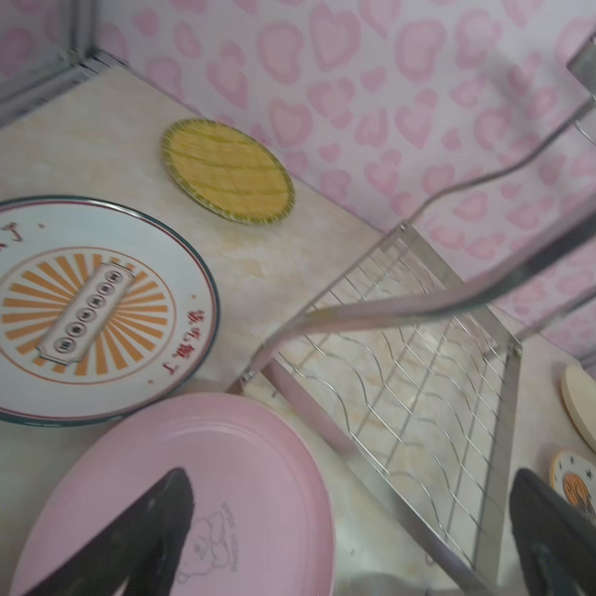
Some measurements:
- sideways alignment to the pink plate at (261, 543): Left 6.6 centimeters.
- the dish rack at (394, 363) left/right from fingers: Right 7.0 centimeters.
- axial distance tip to the dish rack at (394, 363): 31.2 centimeters.
